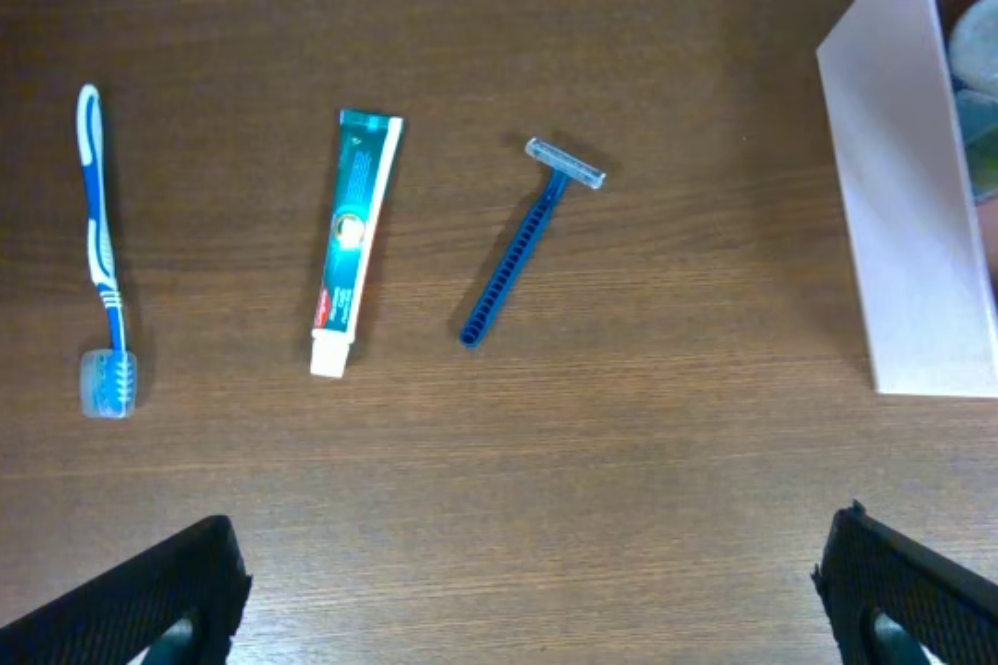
Suppose the toothpaste tube at (x=370, y=132) and the blue toothbrush at (x=106, y=362) swapped positions. From the camera's view, which side of the blue toothbrush at (x=106, y=362) would the toothpaste tube at (x=370, y=132) sit on, left or right?
[A] left [B] right
=> [A] left
If the blue razor at (x=542, y=150) and the blue toothbrush at (x=106, y=362) traded places, would the blue razor at (x=542, y=150) then be on the left or right of the blue toothbrush at (x=106, y=362) in the photo?
[A] right [B] left
=> [B] left
Moving a pointer rightward across the image, is the toothpaste tube at (x=370, y=132) reached after the blue razor at (x=542, y=150)?
[A] no [B] yes
=> [A] no
If the photo is cropped starting at the upper edge, would the blue razor at (x=542, y=150) be removed before the blue toothbrush at (x=106, y=362)?
[A] no [B] yes
=> [B] yes
